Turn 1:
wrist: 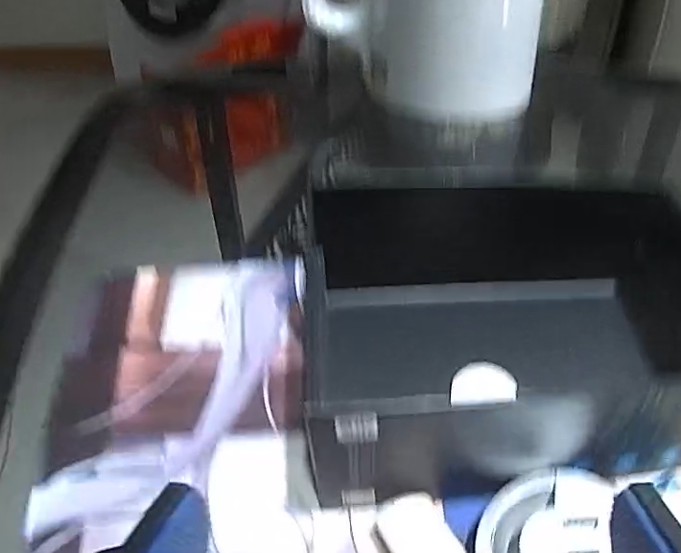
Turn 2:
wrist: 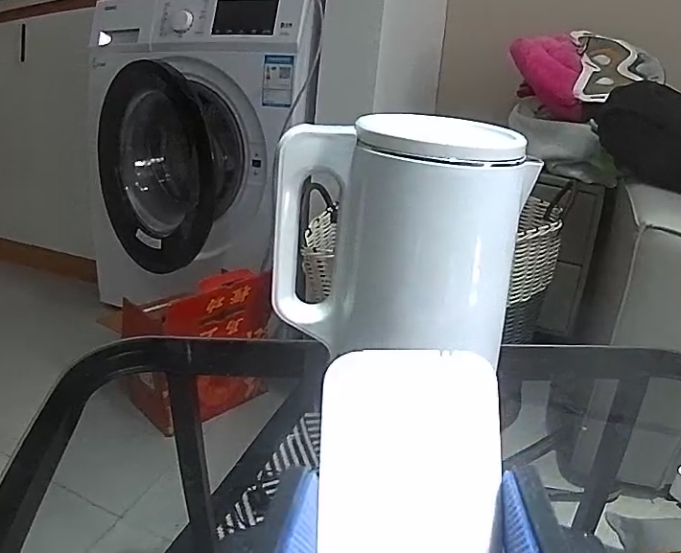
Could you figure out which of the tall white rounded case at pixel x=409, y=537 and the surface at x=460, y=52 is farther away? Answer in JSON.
{"value": "surface at x=460, y=52"}
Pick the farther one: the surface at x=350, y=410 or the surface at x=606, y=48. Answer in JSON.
{"value": "surface at x=606, y=48"}
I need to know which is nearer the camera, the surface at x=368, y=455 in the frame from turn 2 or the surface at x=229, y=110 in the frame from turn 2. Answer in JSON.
{"value": "surface at x=368, y=455 in the frame from turn 2"}
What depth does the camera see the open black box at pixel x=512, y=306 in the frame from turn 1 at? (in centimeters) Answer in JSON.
{"value_cm": 28.6}
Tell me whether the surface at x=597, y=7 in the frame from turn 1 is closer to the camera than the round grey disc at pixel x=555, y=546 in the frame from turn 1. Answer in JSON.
{"value": false}
